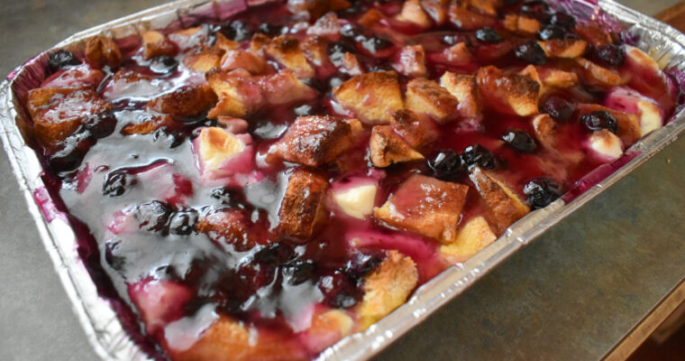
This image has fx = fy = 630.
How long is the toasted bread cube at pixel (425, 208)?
roughly 4.0 cm
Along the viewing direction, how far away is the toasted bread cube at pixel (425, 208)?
roughly 28.2 cm
